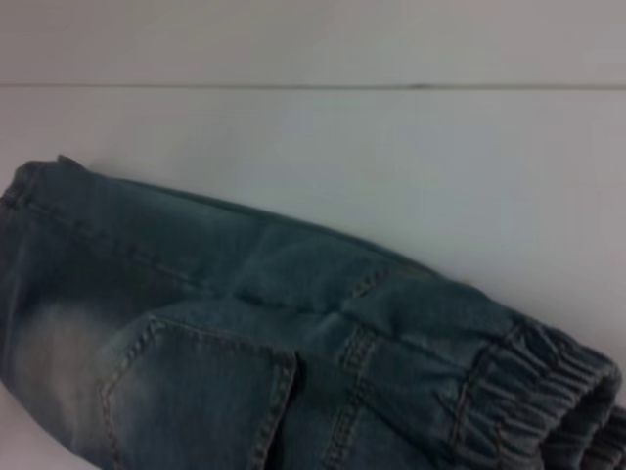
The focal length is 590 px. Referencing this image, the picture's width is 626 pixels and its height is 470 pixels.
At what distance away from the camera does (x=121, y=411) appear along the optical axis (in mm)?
373

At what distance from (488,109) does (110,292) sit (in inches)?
11.75

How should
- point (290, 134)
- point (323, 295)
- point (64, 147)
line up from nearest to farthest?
1. point (323, 295)
2. point (290, 134)
3. point (64, 147)

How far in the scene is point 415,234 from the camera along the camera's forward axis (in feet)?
1.239

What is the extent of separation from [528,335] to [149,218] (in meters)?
0.296

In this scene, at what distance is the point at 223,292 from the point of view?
1.289 feet

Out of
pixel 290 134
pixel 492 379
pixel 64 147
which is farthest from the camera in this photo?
pixel 64 147

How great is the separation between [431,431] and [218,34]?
43.8 cm

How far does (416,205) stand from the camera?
388mm

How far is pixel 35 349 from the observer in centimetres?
44.7

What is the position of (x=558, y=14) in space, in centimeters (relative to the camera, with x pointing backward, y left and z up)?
(-41.2, -16.5, 15.3)

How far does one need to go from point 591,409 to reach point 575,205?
0.123 metres

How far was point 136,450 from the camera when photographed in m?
0.360

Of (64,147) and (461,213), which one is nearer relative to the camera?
(461,213)

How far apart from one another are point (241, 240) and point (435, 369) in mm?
178

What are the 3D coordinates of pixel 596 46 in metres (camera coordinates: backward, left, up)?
(-0.388, -0.179, 0.123)

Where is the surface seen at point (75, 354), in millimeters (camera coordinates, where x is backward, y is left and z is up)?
(-423, 172, -84)

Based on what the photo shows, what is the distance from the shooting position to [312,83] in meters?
0.487

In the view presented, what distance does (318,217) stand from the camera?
0.419 meters

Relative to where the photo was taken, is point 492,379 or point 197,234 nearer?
point 492,379

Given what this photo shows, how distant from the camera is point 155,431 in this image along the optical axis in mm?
356
